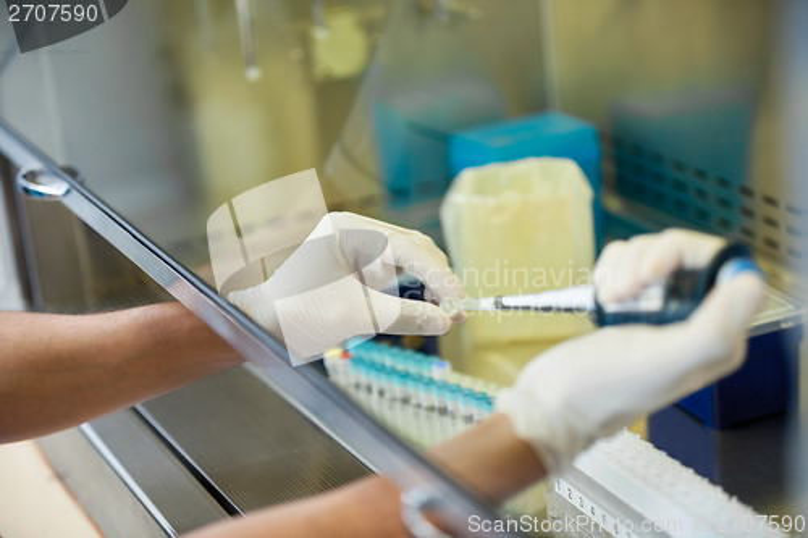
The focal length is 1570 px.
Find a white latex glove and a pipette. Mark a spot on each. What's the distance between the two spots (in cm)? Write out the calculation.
White latex glove: pixel (632, 354), depth ≈ 110.5 cm
Pipette: pixel (626, 311), depth ≈ 112.3 cm
Offset across the image ≈ 3.0 cm
Depth offset = 112.3 - 110.5 = 1.8 cm
Straight-line distance = √(offset across the image² + depth offset²) = √(3.0² + 1.8²) = 3.5 cm
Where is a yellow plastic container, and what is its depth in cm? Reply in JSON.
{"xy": [521, 243], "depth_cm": 151.5}
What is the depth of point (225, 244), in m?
1.490
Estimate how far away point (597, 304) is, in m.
1.153
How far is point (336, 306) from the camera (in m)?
1.357
